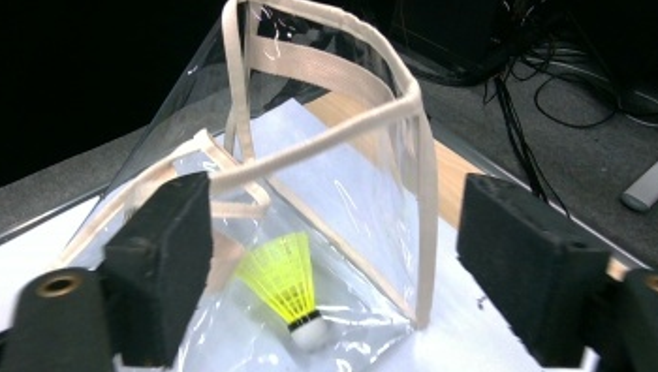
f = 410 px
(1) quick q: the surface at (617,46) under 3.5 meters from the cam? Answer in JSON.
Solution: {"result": true}
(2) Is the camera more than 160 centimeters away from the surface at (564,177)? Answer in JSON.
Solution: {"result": false}
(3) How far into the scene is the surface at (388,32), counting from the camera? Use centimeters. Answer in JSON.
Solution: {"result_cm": 156.2}
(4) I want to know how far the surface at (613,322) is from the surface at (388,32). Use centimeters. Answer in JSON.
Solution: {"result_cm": 162.3}
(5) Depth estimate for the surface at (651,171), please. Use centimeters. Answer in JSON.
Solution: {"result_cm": 125.4}
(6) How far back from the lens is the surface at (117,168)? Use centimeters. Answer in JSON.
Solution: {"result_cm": 114.1}
